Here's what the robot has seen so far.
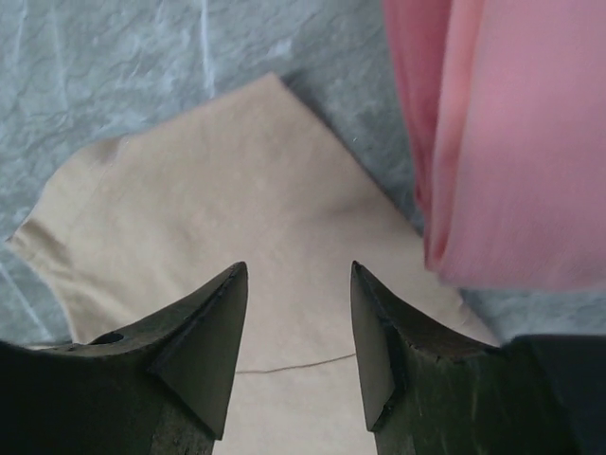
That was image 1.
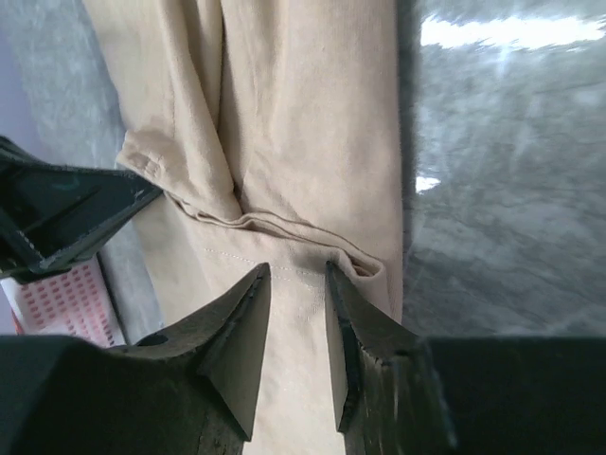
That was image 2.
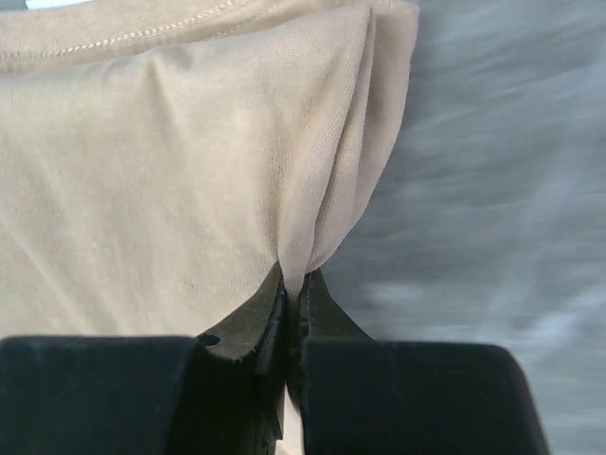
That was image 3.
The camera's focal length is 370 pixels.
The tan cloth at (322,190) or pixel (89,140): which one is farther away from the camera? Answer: Pixel (89,140)
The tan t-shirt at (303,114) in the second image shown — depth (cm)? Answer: 12.2 centimeters
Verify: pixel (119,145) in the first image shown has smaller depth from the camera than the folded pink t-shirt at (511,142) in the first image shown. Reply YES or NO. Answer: NO
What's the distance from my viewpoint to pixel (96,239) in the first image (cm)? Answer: 20.5 centimeters
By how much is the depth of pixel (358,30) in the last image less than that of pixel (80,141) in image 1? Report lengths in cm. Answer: 7.1 centimeters
